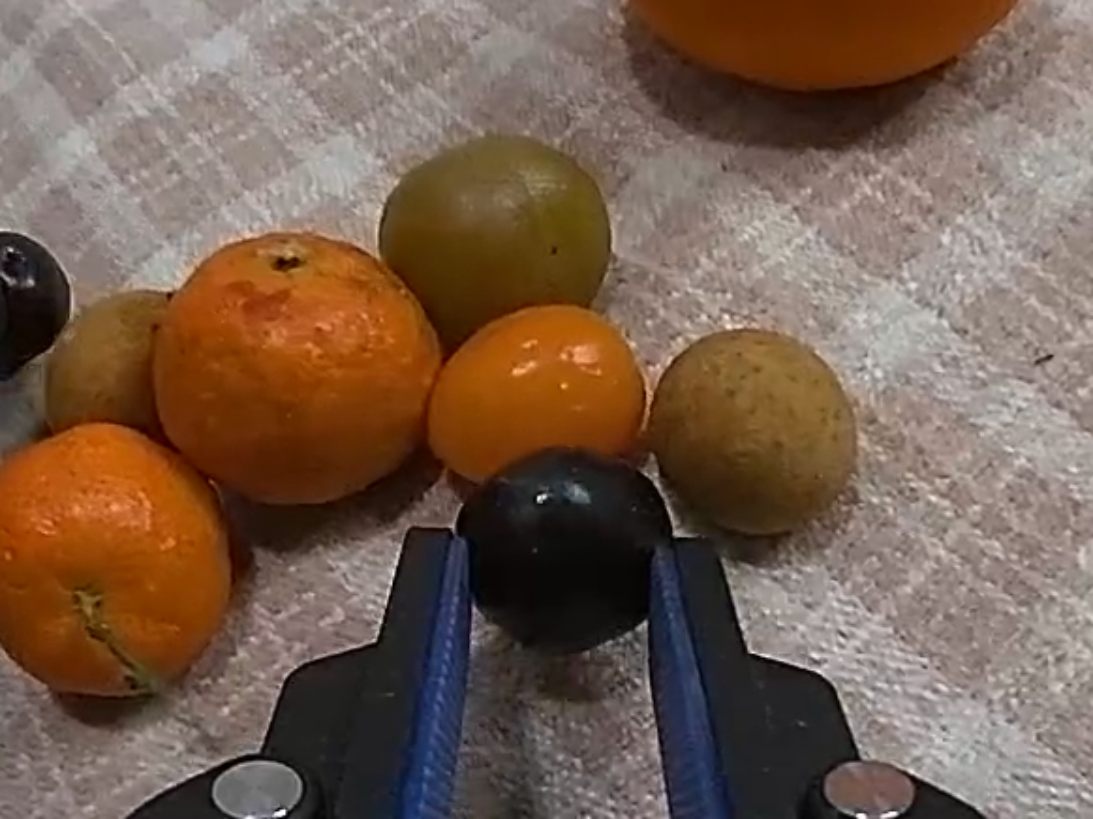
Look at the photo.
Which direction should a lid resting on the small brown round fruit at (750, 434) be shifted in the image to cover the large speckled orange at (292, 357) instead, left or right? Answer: left
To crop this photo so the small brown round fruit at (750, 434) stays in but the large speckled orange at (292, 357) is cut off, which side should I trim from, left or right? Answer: left
